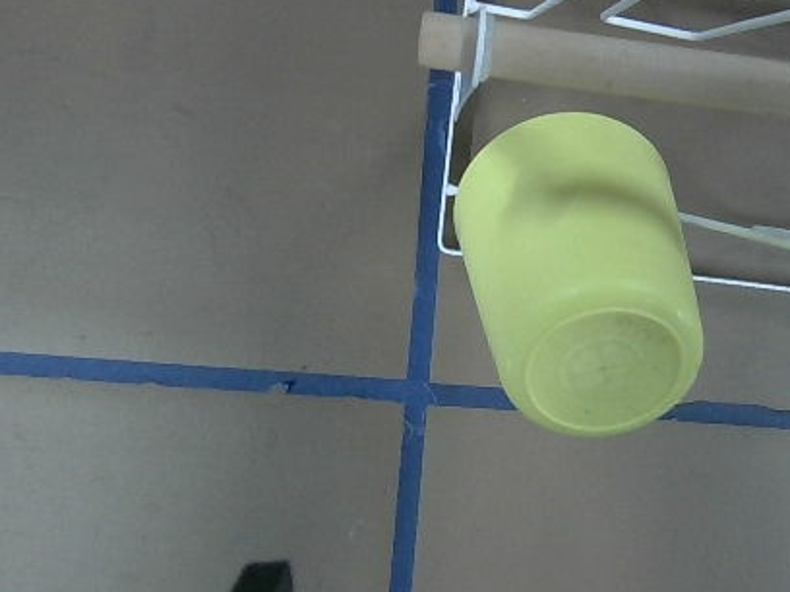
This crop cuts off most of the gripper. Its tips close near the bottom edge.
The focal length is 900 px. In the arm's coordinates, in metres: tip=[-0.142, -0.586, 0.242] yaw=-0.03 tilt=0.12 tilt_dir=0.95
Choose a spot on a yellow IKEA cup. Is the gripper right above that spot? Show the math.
Yellow IKEA cup: at (572, 238)
Where the gripper would land: (490, 375)
Gap right in the picture ≈ 0.016 m
Gap up in the picture ≈ 0.061 m
Picture right, in the arm's axes = (cos(yaw), sin(yaw)) = (cos(-0.03), sin(-0.03)) = (1.000, -0.030)
Picture up, in the arm's axes = (-sin(yaw), cos(yaw)) = (0.030, 1.000)
Move = gap right × picture right + gap up × picture up = 0.016 × (1.000, -0.030) + 0.061 × (0.030, 1.000) = (0.018, 0.061) m
Target = tip + move = (-0.142, -0.586) + (0.018, 0.061) = (-0.124, -0.525) m
Length of the move = √(0.018² + 0.061²) = 0.064 m
Lined up (within 0.02 m)? 0.064 ≥ 0.02, so no
